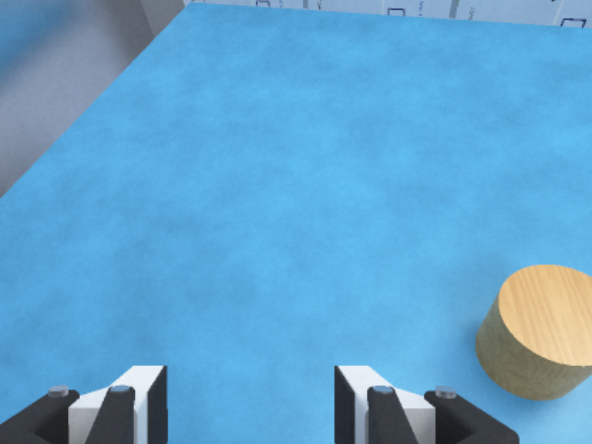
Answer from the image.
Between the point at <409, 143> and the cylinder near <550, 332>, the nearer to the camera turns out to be the cylinder near <550, 332>.
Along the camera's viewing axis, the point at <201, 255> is 38 cm out.
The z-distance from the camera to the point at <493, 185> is 40 cm.
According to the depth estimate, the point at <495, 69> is 49 cm from the camera.
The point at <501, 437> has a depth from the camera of 9 cm.
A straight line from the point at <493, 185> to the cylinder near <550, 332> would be 17 cm long.
